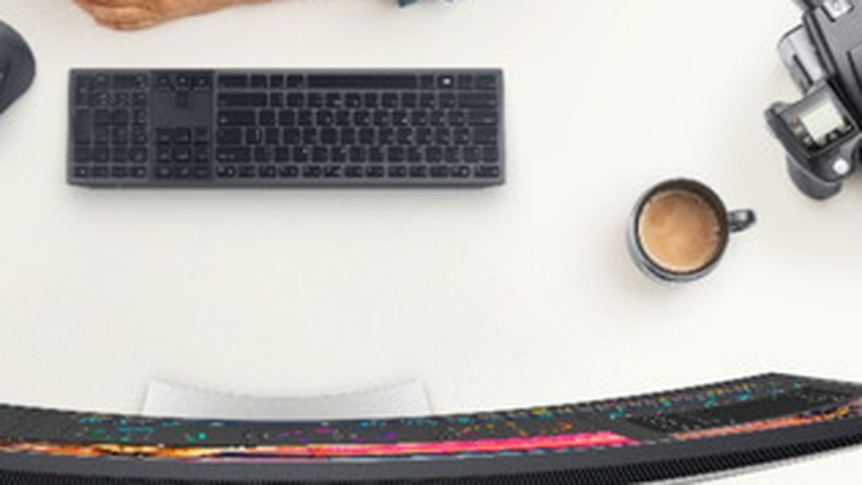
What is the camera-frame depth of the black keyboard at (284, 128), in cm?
130.9
